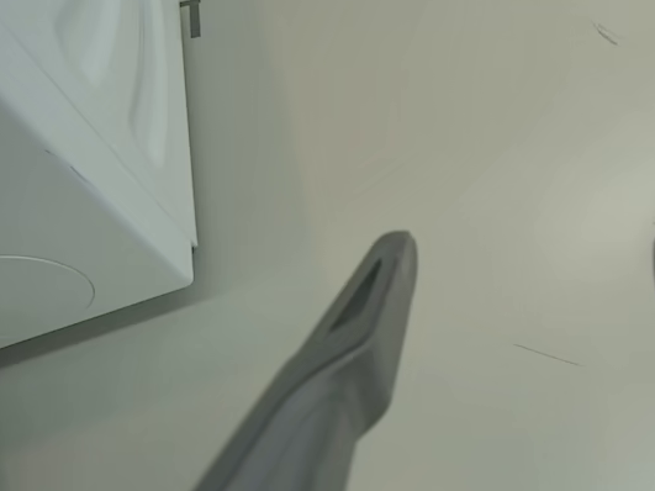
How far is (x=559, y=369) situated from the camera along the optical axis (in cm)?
45.3

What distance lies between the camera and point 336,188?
2.073 feet

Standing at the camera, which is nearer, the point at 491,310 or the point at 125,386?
the point at 491,310

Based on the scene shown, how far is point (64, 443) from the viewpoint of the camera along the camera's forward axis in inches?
21.69

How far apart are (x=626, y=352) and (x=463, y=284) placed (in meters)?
0.152

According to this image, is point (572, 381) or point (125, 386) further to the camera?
point (125, 386)

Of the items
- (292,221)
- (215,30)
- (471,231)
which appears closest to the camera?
(471,231)

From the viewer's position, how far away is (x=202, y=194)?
67.6 centimetres

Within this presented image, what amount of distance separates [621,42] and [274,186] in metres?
0.424

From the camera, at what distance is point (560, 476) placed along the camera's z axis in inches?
16.14

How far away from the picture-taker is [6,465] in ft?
1.819

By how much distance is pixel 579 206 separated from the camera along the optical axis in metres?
0.533

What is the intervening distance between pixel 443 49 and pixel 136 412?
494 millimetres

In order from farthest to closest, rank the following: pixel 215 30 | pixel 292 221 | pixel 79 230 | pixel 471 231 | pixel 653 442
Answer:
pixel 215 30 > pixel 292 221 > pixel 471 231 > pixel 79 230 > pixel 653 442

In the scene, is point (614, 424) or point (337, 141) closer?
point (614, 424)

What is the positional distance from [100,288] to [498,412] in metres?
0.328

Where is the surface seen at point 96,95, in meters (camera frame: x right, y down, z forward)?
(-0.165, -0.112, 0.508)

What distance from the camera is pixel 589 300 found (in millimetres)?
477

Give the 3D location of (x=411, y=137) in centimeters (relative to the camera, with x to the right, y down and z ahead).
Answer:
(8.6, -11.7, 64.5)

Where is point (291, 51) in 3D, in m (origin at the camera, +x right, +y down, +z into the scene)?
(-0.043, -0.241, 0.782)

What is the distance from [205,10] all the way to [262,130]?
10.64 inches

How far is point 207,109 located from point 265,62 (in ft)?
0.305

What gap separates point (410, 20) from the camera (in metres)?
0.761
